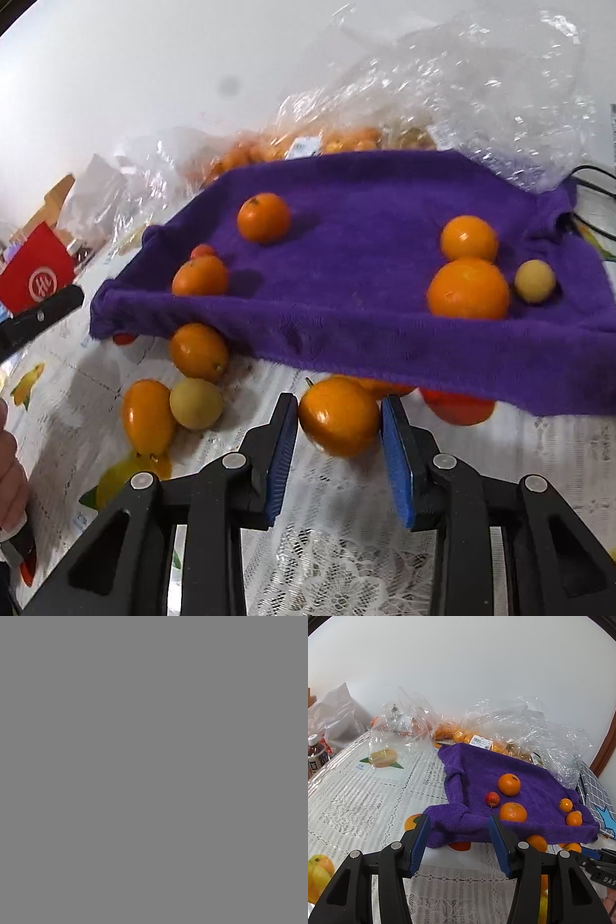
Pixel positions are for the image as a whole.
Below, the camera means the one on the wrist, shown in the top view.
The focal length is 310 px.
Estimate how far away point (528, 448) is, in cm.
10.6
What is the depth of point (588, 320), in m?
0.10
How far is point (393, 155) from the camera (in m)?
0.25
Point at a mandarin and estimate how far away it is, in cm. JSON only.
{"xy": [340, 416], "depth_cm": 10.5}
